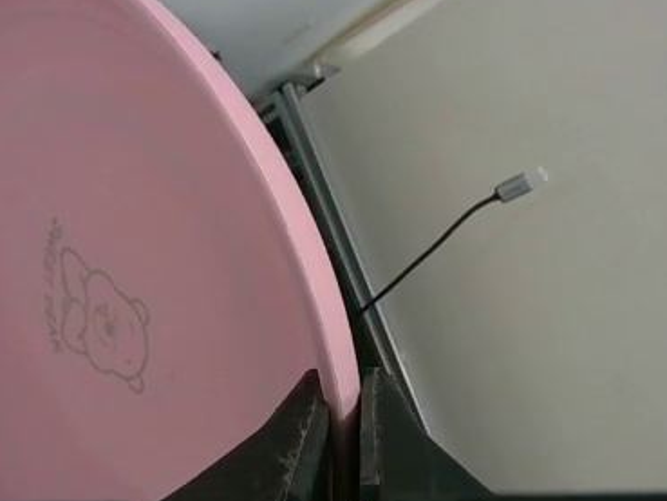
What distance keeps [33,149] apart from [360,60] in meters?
0.723

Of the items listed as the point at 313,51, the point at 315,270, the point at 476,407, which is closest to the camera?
the point at 315,270

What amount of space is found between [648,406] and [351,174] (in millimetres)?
429

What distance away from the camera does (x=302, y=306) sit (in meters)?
0.123

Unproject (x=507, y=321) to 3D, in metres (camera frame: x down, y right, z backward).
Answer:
(0.079, 0.194, -0.779)

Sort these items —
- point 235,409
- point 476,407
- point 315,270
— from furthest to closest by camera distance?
point 476,407 > point 235,409 > point 315,270

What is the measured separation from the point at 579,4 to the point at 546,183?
0.182 m

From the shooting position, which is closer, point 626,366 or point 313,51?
point 626,366

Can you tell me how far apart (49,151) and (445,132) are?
0.675 meters

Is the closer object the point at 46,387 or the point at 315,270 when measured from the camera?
the point at 315,270

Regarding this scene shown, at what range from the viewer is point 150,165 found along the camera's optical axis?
150 millimetres

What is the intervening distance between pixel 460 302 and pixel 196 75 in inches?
28.08

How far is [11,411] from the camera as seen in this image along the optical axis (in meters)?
0.201

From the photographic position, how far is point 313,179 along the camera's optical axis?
88.9 cm

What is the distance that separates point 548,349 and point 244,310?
666 mm

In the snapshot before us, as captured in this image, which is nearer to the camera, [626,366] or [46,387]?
[46,387]

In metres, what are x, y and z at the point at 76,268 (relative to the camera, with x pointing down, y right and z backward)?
(0.005, -0.061, -0.173)

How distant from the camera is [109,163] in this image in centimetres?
15.8

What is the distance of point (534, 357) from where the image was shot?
76.4cm

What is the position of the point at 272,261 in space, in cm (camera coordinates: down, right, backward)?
(0.2, -1.1, -13.5)

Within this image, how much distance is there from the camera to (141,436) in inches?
6.87

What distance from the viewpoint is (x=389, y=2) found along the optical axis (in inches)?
32.35

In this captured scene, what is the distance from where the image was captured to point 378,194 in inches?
33.75
